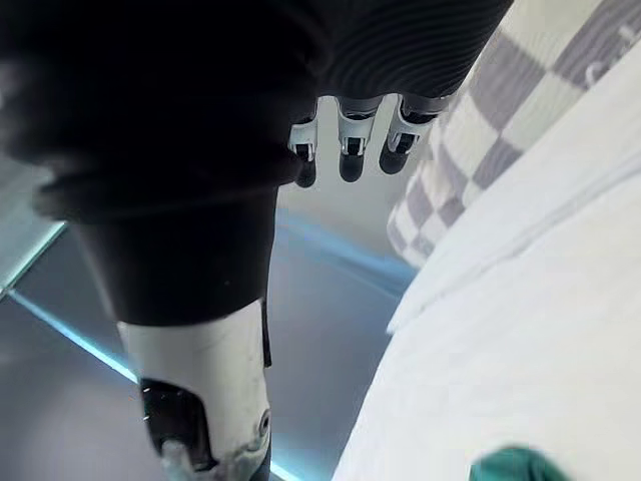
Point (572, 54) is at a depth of 398 millimetres.
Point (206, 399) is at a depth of 69 millimetres.
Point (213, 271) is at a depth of 62 millimetres.
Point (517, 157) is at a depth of 513 millimetres.
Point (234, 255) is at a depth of 64 millimetres.
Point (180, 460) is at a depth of 71 millimetres.
